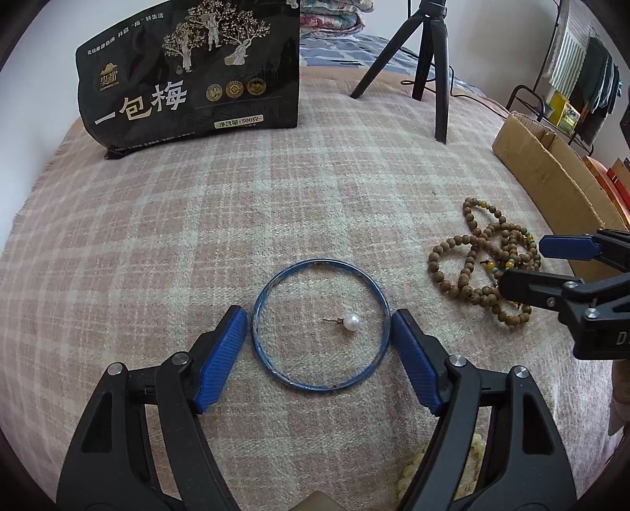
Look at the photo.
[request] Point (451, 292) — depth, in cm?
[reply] 12.6 centimetres, roughly.
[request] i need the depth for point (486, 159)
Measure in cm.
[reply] The camera is 22.3 centimetres from point (486, 159).
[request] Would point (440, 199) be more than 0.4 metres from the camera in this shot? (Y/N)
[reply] N
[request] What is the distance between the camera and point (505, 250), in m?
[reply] Close to 0.143 metres.
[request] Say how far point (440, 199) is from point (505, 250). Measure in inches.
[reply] Best guess: 2.6 inches.
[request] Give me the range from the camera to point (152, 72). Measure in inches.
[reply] 5.5 inches from the camera.
